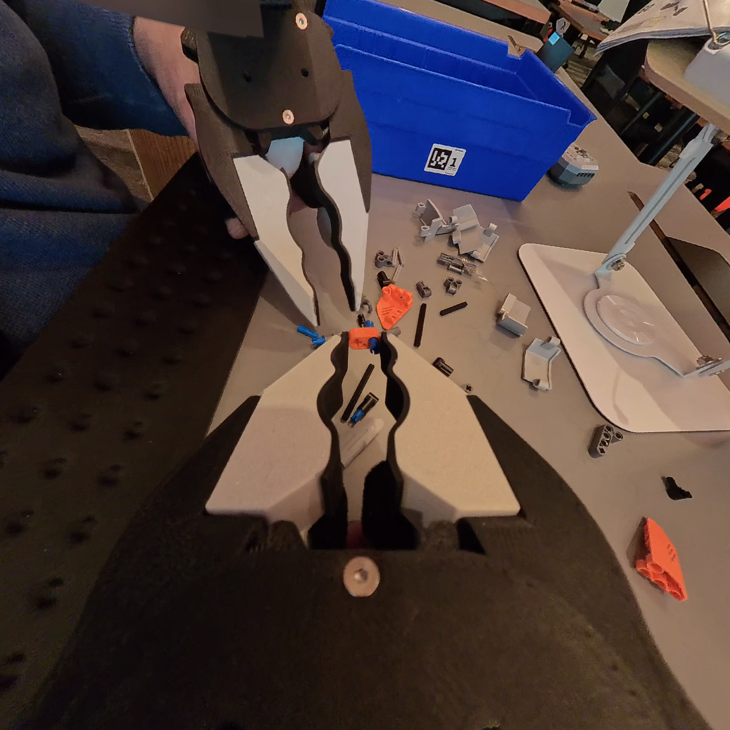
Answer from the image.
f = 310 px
**Question:** Estimate depth: the surface at column 702, row 646. Reply in plain English.
**Answer:** From the viewpoint of this photo, the surface at column 702, row 646 is 176 millimeters away.

**Question:** Tell which is farther away: the surface at column 465, row 398 or the surface at column 615, row 250. Reply in plain English.
**Answer:** Of the surface at column 465, row 398 and the surface at column 615, row 250, the camera is farther from the surface at column 615, row 250.

**Question:** Does the surface at column 304, row 408 or the surface at column 623, row 394 sit farther from the camera? Reply in plain English.
**Answer:** Depth comparison of the surface at column 304, row 408 and the surface at column 623, row 394: the farther is the surface at column 623, row 394.

**Question:** Tell which is farther away: the surface at column 20, row 230 or the surface at column 633, row 95. Reply in plain English.
**Answer:** Measured from the camera, the farther of the surface at column 20, row 230 and the surface at column 633, row 95 is the surface at column 633, row 95.

**Question:** How far does the surface at column 304, row 408 sit from the surface at column 20, row 230? Reply in plain English.
**Answer:** Measured point to point, the surface at column 20, row 230 and the surface at column 304, row 408 are 204 millimeters apart.

